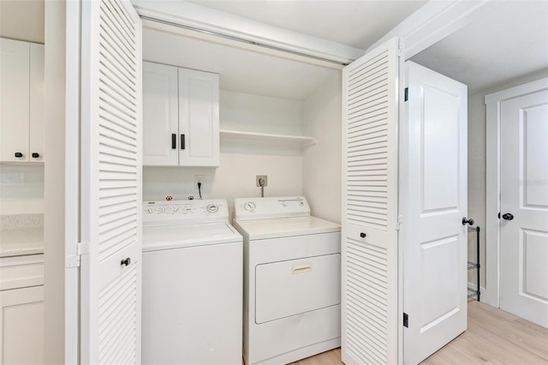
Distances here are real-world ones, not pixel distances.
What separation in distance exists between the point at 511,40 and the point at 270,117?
1.94 m

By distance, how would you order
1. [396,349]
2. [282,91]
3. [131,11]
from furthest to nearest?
1. [282,91]
2. [396,349]
3. [131,11]

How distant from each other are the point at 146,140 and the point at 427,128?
2080 mm

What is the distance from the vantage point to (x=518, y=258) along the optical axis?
201 centimetres

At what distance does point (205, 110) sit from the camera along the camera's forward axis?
1862 mm

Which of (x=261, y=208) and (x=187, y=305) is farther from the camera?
(x=261, y=208)

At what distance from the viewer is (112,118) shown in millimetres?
920

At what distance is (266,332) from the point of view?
1.50 metres

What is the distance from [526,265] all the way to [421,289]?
4.55 ft

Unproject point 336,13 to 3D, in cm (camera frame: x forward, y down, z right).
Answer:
(132, -103, 38)

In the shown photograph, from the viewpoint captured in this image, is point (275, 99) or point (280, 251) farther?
point (275, 99)

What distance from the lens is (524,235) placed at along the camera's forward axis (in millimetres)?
1986

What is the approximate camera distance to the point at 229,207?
2.23 m

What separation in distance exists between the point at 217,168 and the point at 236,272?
1.11 m

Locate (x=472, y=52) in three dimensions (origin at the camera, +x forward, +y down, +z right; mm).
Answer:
(1652, -988, 1509)

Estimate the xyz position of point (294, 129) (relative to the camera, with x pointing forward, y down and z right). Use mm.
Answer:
(2525, -613, 244)

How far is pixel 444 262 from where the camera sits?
1.63 m

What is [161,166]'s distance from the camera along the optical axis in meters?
1.83

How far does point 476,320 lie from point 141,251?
9.40 feet

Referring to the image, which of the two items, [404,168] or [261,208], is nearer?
[404,168]

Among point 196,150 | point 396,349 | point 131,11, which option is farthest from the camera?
point 196,150

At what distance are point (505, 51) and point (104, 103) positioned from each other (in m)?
2.61

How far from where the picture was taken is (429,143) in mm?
1534
